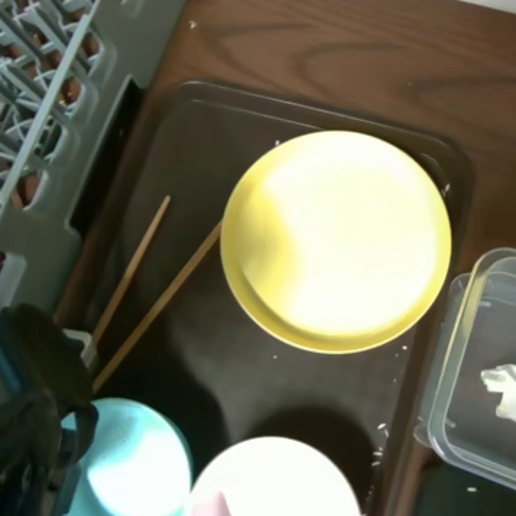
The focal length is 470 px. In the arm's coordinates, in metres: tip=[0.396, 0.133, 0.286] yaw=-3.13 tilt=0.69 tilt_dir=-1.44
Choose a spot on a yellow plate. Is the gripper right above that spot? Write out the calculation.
Yellow plate: at (337, 230)
Going straight down, the gripper lands at: (321, 392)
Gap right in the image ≈ 0.016 m
Gap up in the image ≈ 0.133 m
Image right, in the arm's axes = (cos(yaw), sin(yaw)) = (cos(-3.13), sin(-3.13)) = (-1.000, -0.012)
Image up, in the arm's axes = (-sin(yaw), cos(yaw)) = (0.012, -1.000)
Move = gap right · image right + gap up · image up = 0.016 · (-1.000, -0.012) + 0.133 · (0.012, -1.000) = (-0.014, -0.133) m
Target = tip + move = (0.396, 0.133) + (-0.014, -0.133) = (0.382, 0.000) m
Length of the move = √((-0.014)² + (-0.133)²) = 0.134 m
Lined up (within 0.02 m)? 0.134 ≥ 0.02, so no
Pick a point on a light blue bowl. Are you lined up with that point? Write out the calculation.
Light blue bowl: at (132, 470)
Going straight down, the gripper lands at: (321, 392)
Gap right in the image ≈ -0.147 m
Gap up in the image ≈ -0.059 m
Image right, in the arm's axes = (cos(yaw), sin(yaw)) = (cos(-3.13), sin(-3.13)) = (-1.000, -0.012)
Image up, in the arm's axes = (-sin(yaw), cos(yaw)) = (0.012, -1.000)
Move = gap right · image right + gap up · image up = -0.147 · (-1.000, -0.012) + (-0.059) · (0.012, -1.000) = (0.146, 0.061) m
Target = tip + move = (0.396, 0.133) + (0.146, 0.061) = (0.542, 0.194) m
Length of the move = √(0.146² + 0.061²) = 0.158 m
Lined up (within 0.02 m)? 0.158 ≥ 0.02, so no
